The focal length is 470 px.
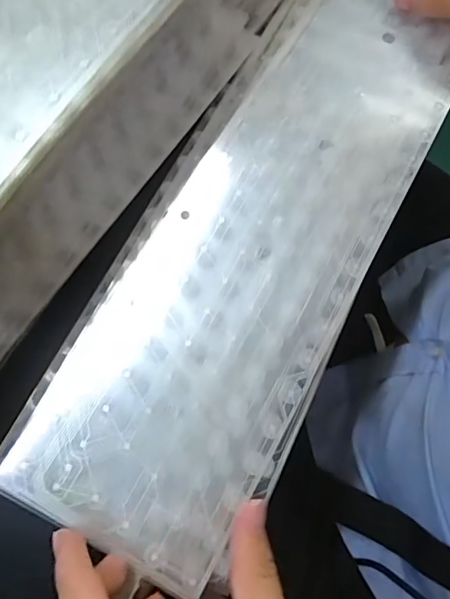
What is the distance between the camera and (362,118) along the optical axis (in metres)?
0.270

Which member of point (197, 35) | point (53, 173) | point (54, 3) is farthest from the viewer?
point (197, 35)

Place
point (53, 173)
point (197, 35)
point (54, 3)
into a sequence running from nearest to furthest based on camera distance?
1. point (54, 3)
2. point (53, 173)
3. point (197, 35)

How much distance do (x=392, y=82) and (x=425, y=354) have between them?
20.8 centimetres

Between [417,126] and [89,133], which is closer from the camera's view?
[89,133]

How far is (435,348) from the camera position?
0.357m

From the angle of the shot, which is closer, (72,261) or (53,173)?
(53,173)

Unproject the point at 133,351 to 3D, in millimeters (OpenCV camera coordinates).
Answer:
(-46, 25, 253)

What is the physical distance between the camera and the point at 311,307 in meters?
0.251

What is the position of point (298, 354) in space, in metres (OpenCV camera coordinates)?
(0.039, 0.027, 0.247)

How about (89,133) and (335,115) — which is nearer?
(89,133)

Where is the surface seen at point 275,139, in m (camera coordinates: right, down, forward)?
(0.031, -0.097, 0.268)

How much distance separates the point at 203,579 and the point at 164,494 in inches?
1.63

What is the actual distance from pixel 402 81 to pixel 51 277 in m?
0.239

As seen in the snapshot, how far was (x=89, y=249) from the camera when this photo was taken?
0.261 m

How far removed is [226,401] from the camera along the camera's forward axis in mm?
250

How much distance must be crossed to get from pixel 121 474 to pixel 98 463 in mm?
13

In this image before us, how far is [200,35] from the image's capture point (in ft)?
0.828

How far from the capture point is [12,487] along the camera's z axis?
0.248 m

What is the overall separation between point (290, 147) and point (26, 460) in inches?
8.53

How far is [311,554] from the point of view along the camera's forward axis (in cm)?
42.0

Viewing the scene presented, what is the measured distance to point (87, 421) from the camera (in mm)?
250

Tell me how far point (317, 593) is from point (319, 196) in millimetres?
322
